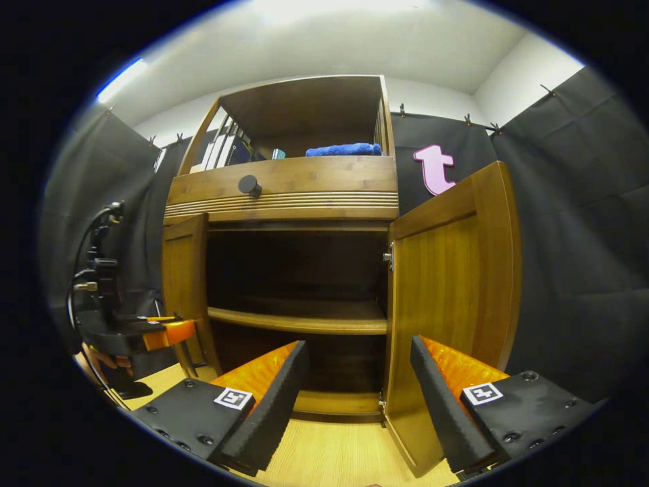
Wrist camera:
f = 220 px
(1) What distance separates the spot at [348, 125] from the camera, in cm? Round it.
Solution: The spot at [348, 125] sits about 77cm away.
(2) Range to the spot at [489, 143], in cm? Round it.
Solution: Maybe 87cm.
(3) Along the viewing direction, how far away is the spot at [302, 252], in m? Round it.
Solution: About 0.75m from the camera.
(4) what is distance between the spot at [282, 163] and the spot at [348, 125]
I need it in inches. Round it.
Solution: I get 22in.
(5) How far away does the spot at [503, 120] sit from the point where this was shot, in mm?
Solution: About 792mm.
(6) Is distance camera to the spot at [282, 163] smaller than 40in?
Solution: Yes.
